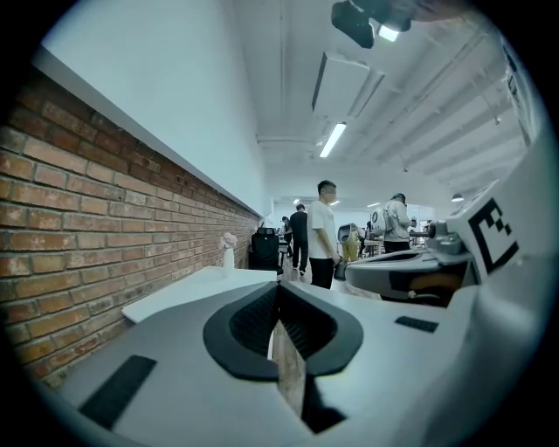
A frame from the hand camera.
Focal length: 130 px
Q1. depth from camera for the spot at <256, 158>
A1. ~225.9 cm

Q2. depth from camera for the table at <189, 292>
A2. ~55.0 cm

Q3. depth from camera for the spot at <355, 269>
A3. ~13.0 cm

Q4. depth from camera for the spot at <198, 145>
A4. ~62.5 cm

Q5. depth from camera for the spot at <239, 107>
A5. ~116.2 cm

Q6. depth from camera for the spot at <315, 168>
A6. ~347.7 cm

